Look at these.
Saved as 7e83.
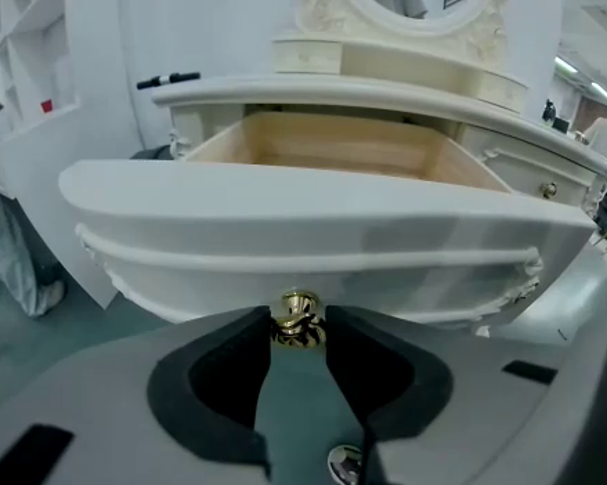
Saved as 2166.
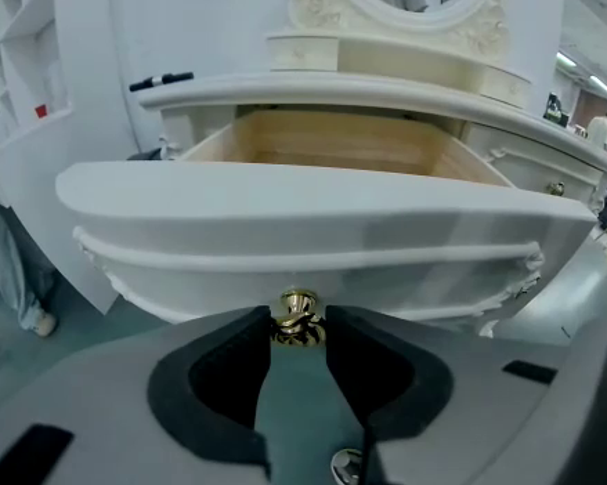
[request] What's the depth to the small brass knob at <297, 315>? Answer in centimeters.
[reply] 10.3 cm.
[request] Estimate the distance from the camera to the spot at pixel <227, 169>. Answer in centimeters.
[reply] 9.8 cm.
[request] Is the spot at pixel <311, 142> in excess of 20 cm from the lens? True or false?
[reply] True.
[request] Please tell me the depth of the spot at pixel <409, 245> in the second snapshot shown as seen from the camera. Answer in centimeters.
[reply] 9.3 cm.
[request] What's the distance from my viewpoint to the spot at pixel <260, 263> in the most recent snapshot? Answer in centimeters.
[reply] 9.7 cm.
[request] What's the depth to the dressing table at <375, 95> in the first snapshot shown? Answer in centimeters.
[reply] 20.8 cm.
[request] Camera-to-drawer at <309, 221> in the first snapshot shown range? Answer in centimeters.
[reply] 8.4 cm.
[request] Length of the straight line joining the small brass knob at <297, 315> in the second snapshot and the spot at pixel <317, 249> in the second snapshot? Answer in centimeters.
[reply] 3.5 cm.
